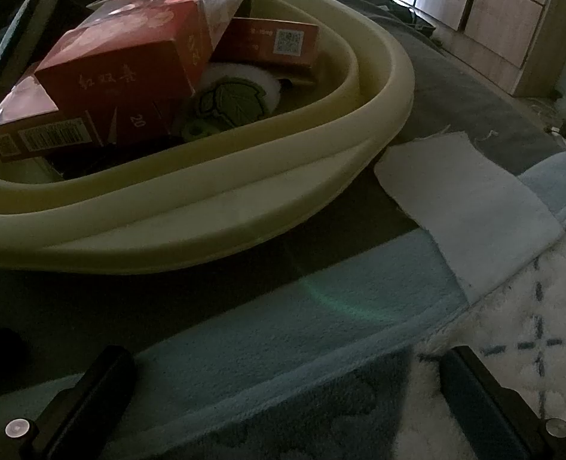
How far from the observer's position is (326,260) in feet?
0.56

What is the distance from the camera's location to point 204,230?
122 millimetres

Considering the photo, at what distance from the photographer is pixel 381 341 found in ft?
0.47

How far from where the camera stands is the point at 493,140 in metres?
0.23

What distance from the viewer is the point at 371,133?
0.504 feet

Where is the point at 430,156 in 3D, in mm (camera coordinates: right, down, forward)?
(90, -46, 217)

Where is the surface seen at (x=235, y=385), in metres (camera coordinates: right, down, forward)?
(-0.018, 0.057, 0.132)

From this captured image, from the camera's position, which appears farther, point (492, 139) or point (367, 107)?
point (492, 139)

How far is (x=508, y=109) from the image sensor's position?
0.26m

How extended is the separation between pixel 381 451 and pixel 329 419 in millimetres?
23

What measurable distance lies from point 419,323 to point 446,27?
6.351 feet

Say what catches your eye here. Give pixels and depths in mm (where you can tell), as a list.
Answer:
- cream basin (164, 231): 120 mm
- checked fleece blanket (553, 327): 144 mm
- green leaf (230, 106)
- white cloth (451, 189): 199 mm

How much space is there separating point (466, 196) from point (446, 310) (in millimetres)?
77

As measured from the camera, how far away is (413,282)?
0.527 feet

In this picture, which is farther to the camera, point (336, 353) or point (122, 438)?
point (336, 353)

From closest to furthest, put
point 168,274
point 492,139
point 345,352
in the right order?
point 345,352, point 168,274, point 492,139

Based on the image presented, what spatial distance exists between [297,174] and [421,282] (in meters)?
0.07

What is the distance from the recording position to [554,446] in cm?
6.0
